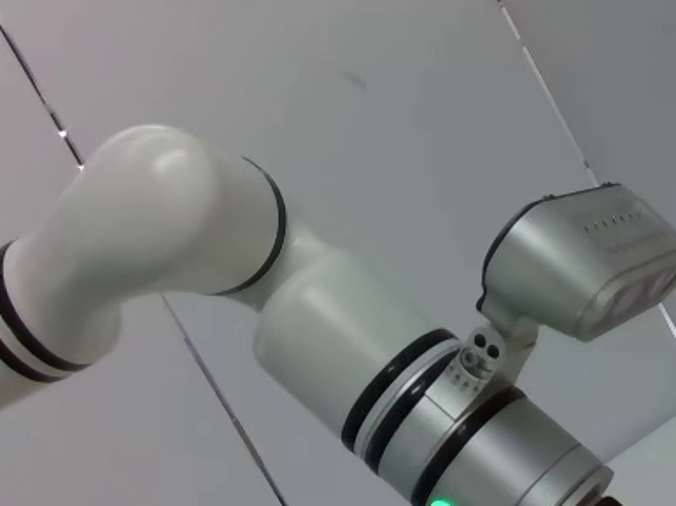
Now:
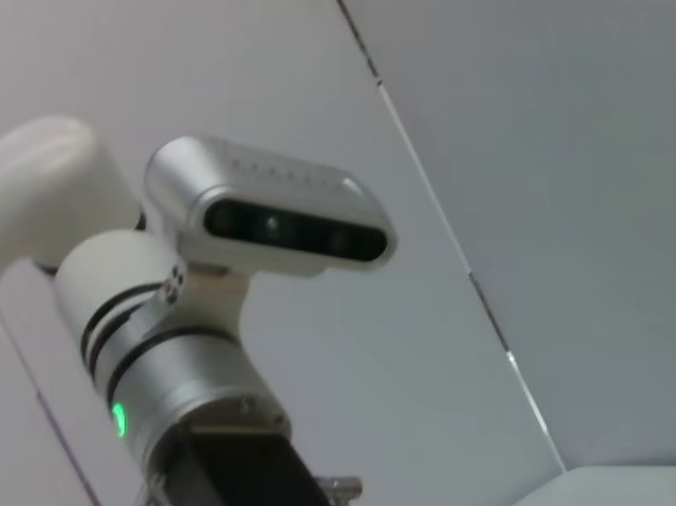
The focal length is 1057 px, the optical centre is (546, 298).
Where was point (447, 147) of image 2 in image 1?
[569, 63]
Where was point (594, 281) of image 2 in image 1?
out of view
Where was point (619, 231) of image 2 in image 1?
out of view
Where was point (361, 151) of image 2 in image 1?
[481, 74]
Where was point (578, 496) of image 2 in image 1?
out of view
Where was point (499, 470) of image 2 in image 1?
[640, 395]
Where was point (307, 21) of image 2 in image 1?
out of view
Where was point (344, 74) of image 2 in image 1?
out of view
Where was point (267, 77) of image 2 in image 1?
[382, 4]
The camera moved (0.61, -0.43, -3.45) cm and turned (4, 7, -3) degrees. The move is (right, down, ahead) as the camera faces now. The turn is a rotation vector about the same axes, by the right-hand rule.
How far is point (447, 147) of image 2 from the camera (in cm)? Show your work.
Match in image 1: (569, 63)
Lens distortion: small
Without the rotation = (569, 63) rotated by (-4, -7, 3) degrees = (450, 137)
Parallax in y = 137 − 147 = -10 px
Pixels from centre = 137 − 298 = -161 px
Depth = (focal length × move down − pixels from centre × move ahead) ÷ parallax = (1057 × (-0.43) − (-161) × (-3.45)) ÷ (-10) = (-454.51 − 555.45) ÷ (-10) = -1009.96 ÷ (-10) = 101.0 cm
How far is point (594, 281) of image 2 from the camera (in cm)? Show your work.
Match in image 1: out of view, so can't triangulate
Estimated depth ≈ 93.2 cm
